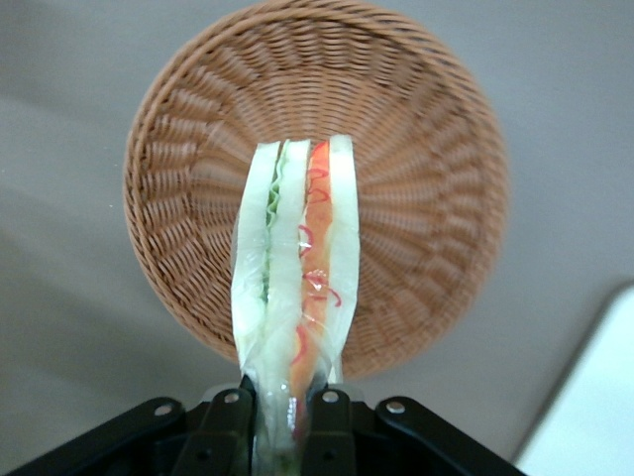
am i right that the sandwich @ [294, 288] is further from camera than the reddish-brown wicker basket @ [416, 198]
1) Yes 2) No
2)

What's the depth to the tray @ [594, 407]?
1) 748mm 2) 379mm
2)

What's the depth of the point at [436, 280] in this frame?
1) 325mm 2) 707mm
1)

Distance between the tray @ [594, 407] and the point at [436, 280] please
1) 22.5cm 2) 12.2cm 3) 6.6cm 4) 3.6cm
1)

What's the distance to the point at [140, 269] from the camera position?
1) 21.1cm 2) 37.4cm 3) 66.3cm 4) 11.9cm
2)

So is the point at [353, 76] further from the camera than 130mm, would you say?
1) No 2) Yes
2)

